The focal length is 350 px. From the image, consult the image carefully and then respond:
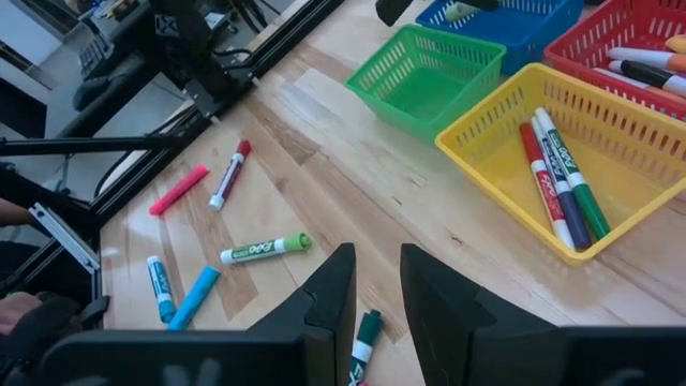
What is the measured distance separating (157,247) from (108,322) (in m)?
0.120

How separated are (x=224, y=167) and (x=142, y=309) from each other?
0.772ft

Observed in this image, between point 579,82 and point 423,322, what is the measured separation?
27.7 cm

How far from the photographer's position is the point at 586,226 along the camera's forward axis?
256mm

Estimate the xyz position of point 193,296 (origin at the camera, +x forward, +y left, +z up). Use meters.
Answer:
(0.415, 0.181, -0.121)

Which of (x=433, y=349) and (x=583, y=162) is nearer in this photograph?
(x=433, y=349)

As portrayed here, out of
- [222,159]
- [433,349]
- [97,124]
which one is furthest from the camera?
[97,124]

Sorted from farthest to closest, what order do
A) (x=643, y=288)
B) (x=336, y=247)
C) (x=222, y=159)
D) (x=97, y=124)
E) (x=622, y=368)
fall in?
(x=97, y=124) > (x=222, y=159) > (x=336, y=247) > (x=643, y=288) > (x=622, y=368)

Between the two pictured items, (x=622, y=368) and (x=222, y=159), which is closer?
(x=622, y=368)

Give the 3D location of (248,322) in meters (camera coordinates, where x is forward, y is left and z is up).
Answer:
(0.374, 0.104, -0.136)

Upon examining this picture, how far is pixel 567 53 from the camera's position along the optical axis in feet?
1.019

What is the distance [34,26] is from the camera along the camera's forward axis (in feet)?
13.117

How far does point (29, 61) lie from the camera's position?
13.280 ft

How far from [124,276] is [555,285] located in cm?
57.4

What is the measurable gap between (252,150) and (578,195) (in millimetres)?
439

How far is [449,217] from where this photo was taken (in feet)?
1.072

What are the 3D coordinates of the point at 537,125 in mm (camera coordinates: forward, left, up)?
(315, -176, 63)

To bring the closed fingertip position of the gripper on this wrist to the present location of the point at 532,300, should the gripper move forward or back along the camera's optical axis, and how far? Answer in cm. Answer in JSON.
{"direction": "forward", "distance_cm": 14.9}

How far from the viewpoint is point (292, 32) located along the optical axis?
0.683 m

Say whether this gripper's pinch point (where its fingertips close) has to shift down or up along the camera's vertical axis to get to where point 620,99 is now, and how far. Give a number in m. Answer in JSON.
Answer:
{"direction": "up", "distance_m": 0.088}

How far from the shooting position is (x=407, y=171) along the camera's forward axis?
38.0 centimetres

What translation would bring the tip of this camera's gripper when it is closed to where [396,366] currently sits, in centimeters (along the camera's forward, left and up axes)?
(17.0, -3.1, -11.9)

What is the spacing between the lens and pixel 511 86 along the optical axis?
12.04 inches

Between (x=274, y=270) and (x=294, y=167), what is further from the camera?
(x=294, y=167)

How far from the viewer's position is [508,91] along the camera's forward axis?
30.7 centimetres

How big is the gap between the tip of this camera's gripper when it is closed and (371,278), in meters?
0.232

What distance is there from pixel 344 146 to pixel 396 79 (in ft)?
0.356
